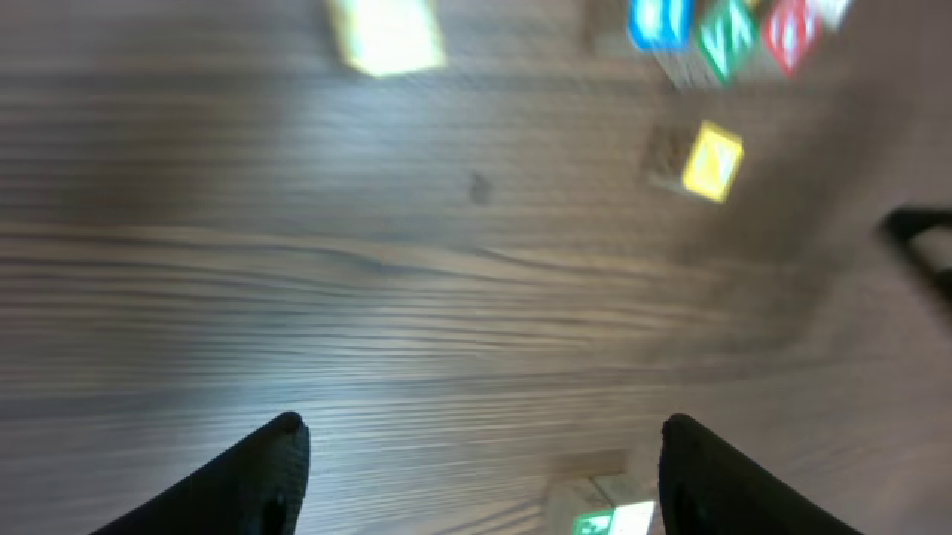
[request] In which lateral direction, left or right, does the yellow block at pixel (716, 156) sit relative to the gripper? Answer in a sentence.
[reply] To line up with the yellow block at pixel (716, 156), the gripper must shift right.
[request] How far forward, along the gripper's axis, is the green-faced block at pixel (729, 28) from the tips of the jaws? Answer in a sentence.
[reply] The forward distance from the fingertips along the gripper's axis to the green-faced block at pixel (729, 28) is 171mm.
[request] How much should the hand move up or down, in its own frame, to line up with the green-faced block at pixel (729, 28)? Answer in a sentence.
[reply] To bring the jaws onto the green-faced block at pixel (729, 28) vertically in the wrist view, the gripper should travel 75mm up.
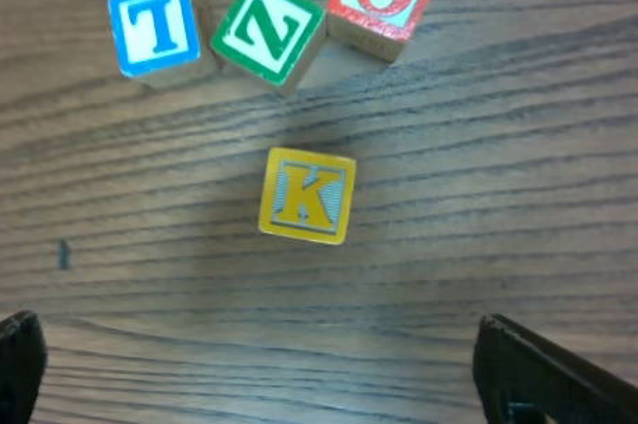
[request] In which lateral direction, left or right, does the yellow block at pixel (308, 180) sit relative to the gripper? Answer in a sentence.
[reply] To line up with the yellow block at pixel (308, 180), the gripper must shift right.
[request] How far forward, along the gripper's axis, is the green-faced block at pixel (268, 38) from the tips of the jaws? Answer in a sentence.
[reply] The forward distance from the fingertips along the gripper's axis to the green-faced block at pixel (268, 38) is 86mm.
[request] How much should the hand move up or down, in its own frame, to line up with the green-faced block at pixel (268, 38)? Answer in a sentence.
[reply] To bring the jaws onto the green-faced block at pixel (268, 38) vertically in the wrist view, the gripper should travel 49mm up.
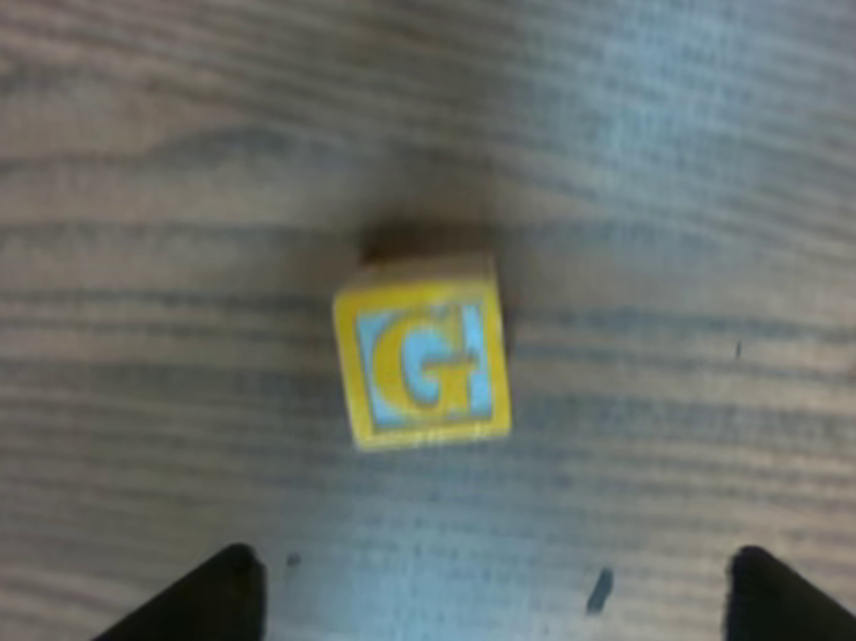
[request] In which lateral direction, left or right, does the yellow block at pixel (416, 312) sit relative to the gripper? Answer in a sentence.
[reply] To line up with the yellow block at pixel (416, 312), the gripper must shift left.
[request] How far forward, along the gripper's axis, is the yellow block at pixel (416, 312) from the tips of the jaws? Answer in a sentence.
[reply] The forward distance from the fingertips along the gripper's axis to the yellow block at pixel (416, 312) is 38mm.
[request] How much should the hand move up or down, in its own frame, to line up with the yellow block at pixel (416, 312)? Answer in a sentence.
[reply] To bring the jaws onto the yellow block at pixel (416, 312) vertically in the wrist view, the gripper should travel 26mm up.
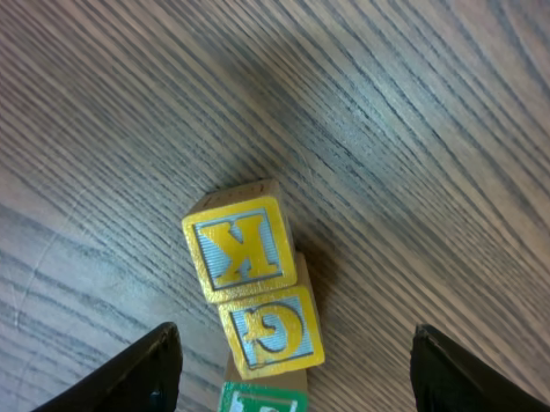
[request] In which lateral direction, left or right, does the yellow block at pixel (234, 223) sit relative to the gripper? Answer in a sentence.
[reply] To line up with the yellow block at pixel (234, 223), the gripper must shift left.
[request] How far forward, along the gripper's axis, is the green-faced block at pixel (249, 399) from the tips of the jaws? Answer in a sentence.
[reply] The forward distance from the fingertips along the gripper's axis to the green-faced block at pixel (249, 399) is 16mm.
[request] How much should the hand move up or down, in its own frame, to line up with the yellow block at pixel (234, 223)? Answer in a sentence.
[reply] To bring the jaws onto the yellow block at pixel (234, 223) vertically in the wrist view, the gripper should travel 20mm up.
